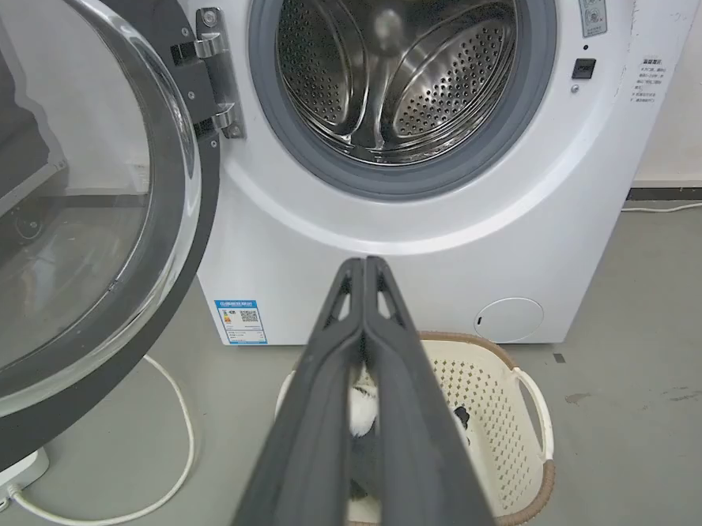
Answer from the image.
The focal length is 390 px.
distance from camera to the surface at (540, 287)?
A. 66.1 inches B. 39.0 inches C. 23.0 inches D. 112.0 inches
C

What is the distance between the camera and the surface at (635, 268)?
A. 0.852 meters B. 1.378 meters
A

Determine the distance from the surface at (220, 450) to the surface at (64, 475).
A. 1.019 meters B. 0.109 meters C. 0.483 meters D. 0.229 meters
D

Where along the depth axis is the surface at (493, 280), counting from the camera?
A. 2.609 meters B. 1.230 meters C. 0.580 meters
C

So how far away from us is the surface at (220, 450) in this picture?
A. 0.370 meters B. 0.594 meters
B

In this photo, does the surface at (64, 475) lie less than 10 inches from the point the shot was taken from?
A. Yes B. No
B

